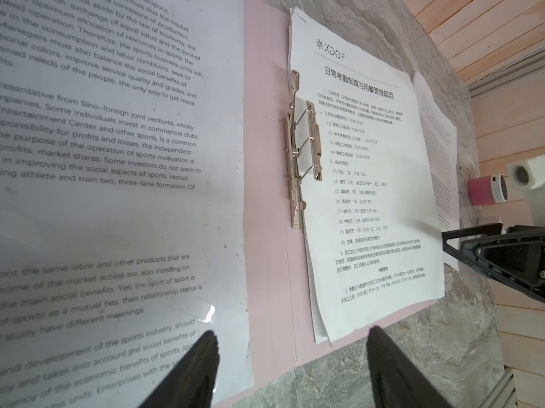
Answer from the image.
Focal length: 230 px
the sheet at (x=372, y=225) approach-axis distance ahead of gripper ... 0.171 metres
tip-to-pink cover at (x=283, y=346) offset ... Left: 0.005 metres, down: 0.084 metres and forward: 0.056 metres
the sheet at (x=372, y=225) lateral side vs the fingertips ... Right
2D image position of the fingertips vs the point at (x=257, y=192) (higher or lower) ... Lower
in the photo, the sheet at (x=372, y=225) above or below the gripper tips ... Above
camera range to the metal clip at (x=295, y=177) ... 0.203 metres
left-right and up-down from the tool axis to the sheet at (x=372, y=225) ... Right: 0.097 metres and down: 0.049 metres
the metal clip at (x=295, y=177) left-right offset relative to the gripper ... Right: 0.005 metres
